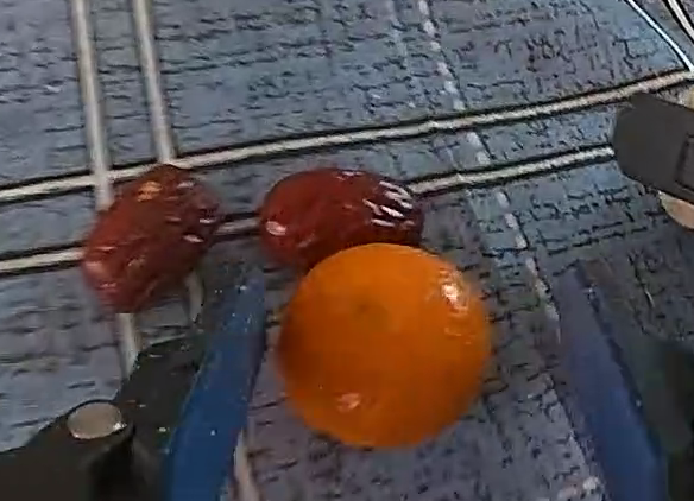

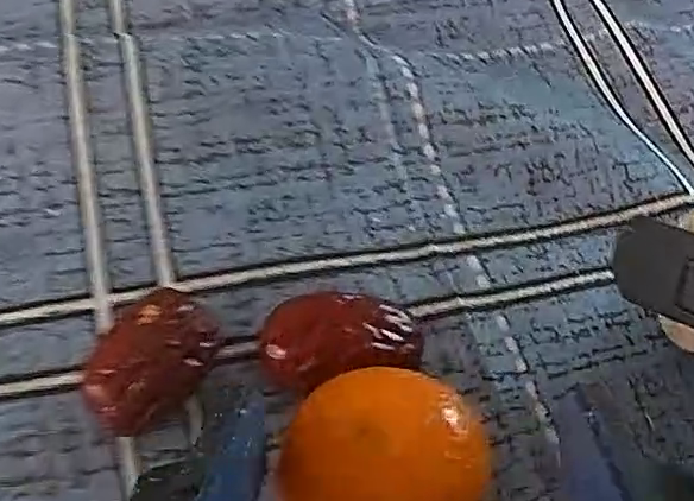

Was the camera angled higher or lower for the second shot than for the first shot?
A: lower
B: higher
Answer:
B
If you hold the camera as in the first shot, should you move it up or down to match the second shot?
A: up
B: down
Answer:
A
